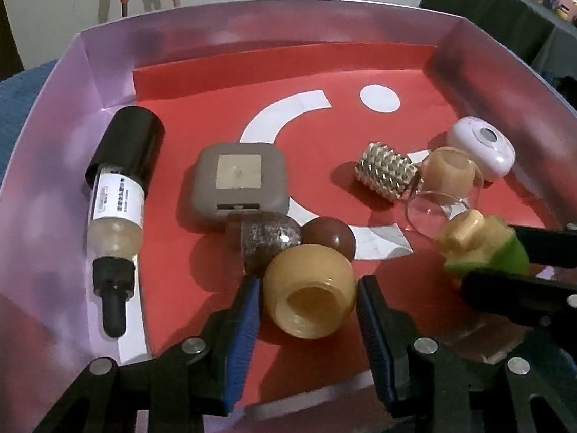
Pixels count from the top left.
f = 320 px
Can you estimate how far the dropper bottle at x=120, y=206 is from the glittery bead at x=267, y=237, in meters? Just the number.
0.069
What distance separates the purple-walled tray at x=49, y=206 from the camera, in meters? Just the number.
0.107
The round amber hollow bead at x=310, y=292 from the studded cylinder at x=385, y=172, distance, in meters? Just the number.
0.083
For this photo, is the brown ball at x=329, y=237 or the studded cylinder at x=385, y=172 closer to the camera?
brown ball
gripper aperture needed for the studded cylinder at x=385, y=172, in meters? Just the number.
0.035
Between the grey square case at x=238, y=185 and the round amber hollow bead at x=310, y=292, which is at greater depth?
grey square case
